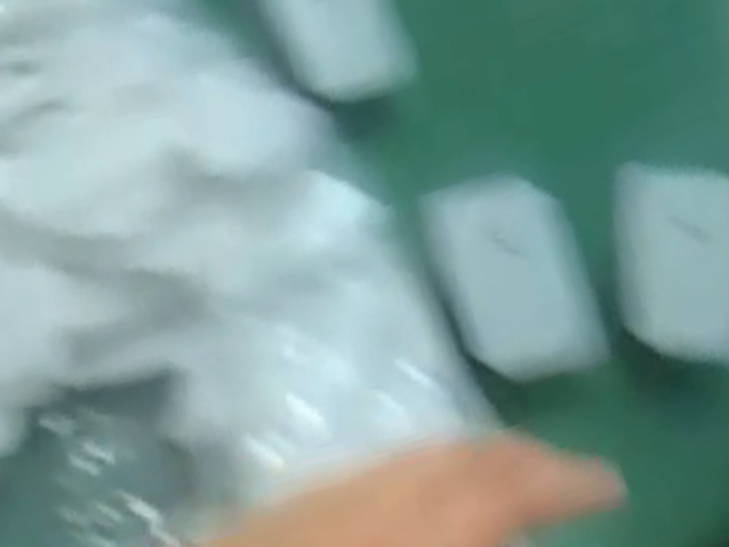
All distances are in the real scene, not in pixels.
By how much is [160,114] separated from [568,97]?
0.88m

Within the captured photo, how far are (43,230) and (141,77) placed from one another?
2.95 inches

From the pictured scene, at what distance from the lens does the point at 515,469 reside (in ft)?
1.10

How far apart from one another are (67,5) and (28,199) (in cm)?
10.1

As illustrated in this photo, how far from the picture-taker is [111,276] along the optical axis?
46.1 centimetres

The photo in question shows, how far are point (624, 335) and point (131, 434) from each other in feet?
0.59

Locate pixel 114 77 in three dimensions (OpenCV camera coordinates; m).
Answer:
(-0.095, -0.074, 0.495)

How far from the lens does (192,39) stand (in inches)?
20.22

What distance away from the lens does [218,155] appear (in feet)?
1.56

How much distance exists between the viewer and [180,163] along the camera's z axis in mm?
474

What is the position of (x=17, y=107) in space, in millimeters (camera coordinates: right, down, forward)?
(-129, -62, 483)

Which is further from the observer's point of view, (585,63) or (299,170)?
(585,63)

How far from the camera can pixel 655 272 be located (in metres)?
0.49

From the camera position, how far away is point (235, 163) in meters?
0.47

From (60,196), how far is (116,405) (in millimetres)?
77

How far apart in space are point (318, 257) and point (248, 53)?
10.7 cm

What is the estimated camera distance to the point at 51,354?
1.474 ft

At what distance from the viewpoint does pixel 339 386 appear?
16.50 inches

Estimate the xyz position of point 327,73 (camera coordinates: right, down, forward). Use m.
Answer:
(-0.016, -0.082, 0.544)
